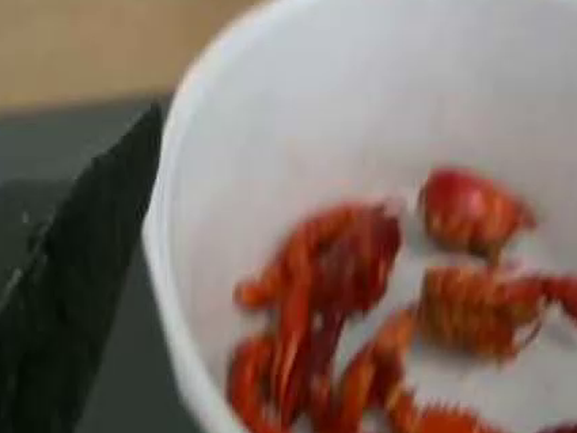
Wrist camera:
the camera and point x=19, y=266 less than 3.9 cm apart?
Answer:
no
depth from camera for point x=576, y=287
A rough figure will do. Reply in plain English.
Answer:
Somewhere near 26 cm.
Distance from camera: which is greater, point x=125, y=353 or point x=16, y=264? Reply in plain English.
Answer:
It would be point x=125, y=353.
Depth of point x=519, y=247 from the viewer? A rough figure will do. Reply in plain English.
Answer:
The camera is 30 cm from point x=519, y=247.
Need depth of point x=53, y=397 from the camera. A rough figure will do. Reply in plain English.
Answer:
Estimated at 10 cm.
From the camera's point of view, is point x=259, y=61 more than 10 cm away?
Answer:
yes
